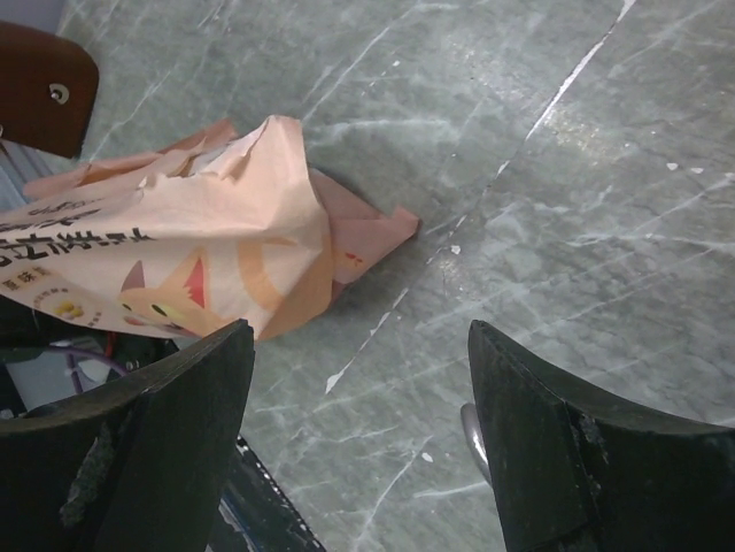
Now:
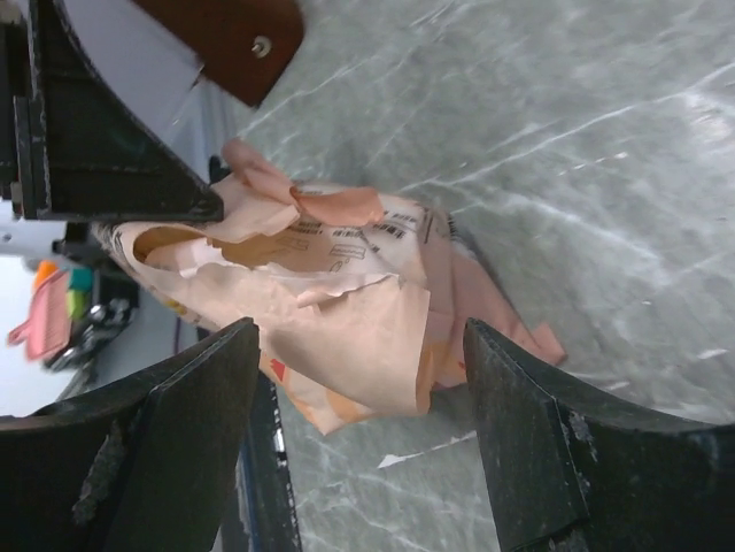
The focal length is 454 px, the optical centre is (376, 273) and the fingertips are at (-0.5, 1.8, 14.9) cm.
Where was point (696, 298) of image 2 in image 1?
[480, 136]
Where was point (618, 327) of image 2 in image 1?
[444, 181]
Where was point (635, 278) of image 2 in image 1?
[440, 142]
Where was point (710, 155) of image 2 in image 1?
[447, 39]
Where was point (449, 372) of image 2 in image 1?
[343, 268]
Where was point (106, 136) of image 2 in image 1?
out of view
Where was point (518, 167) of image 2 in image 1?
[330, 103]
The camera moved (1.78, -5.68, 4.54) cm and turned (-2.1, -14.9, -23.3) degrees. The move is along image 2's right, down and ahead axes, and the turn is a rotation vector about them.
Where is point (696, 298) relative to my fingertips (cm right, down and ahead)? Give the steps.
In image 1: (480, 136)
Lens distortion: small
Without the rotation = (480, 136) rotated by (2.1, 14.9, 23.3) degrees = (672, 186)
Disparity in y = 186 - 298 = -112 px
Pixels from centre = 186 - 273 = -87 px
Depth = (focal length · move down - pixels from centre · move ahead) / disparity = (454 · (-5.68) - (-87) · 4.54) / (-112) = (-2578.72 - (-394.98)) / (-112) = -2183.74 / (-112) = 19.5 cm
Right of the camera ≈ 14.0 cm
Down from the camera ≈ 1.1 cm
Offset = (right, down, depth) - fingertips = (14.0, 1.1, 19.5) - (-0.5, 1.8, 14.9) = (14.5, -0.7, 4.6) cm
Is that point where the fingertips would close? no
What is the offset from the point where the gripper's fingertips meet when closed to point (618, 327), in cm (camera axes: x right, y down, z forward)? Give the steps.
In image 1: (444, 181)
Lens distortion: small
Without the rotation = (444, 181) rotated by (2.1, 14.9, 23.3) degrees = (609, 218)
Disparity in y = 218 - 327 = -109 px
Pixels from centre = 218 - 273 = -55 px
Depth = (focal length · move down - pixels from centre · move ahead) / disparity = (454 · (-5.68) - (-55) · 4.54) / (-109) = (-2578.72 - (-249.7)) / (-109) = -2329.02 / (-109) = 21.4 cm
Right of the camera ≈ 11.6 cm
Down from the camera ≈ 2.6 cm
Offset = (right, down, depth) - fingertips = (11.6, 2.6, 21.4) - (-0.5, 1.8, 14.9) = (12.1, 0.8, 6.5) cm
Is that point where the fingertips would close? no
